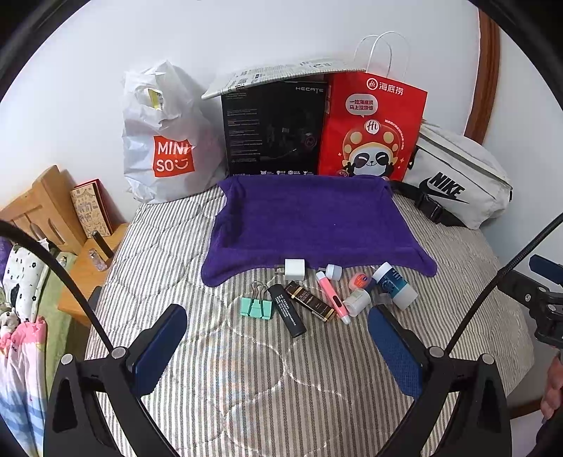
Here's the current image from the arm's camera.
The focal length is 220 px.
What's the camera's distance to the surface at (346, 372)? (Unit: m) Around 0.227 m.
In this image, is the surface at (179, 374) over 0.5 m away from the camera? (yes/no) no
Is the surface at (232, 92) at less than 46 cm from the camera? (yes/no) yes
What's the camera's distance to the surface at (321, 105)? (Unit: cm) It's roughly 36.6 cm from the lens.
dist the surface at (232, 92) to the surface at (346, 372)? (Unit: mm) I'd say 496 mm.
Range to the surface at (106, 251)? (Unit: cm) Maybe 52.8 cm.
